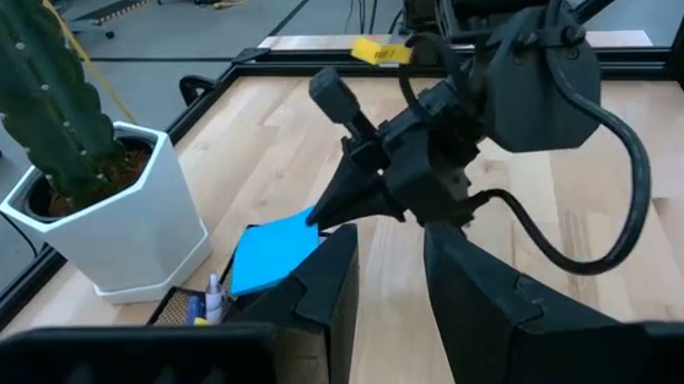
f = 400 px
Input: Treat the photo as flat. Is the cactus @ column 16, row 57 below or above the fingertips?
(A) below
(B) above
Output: (B) above
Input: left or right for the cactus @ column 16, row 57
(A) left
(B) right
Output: (A) left
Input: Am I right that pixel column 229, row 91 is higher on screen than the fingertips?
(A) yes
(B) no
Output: (A) yes
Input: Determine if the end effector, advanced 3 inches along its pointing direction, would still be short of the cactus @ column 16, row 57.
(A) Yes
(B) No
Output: (A) Yes
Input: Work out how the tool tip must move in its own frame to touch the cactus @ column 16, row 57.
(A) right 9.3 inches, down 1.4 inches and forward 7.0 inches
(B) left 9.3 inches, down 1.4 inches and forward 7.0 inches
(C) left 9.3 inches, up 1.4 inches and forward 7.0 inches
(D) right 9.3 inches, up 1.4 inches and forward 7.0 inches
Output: (C) left 9.3 inches, up 1.4 inches and forward 7.0 inches
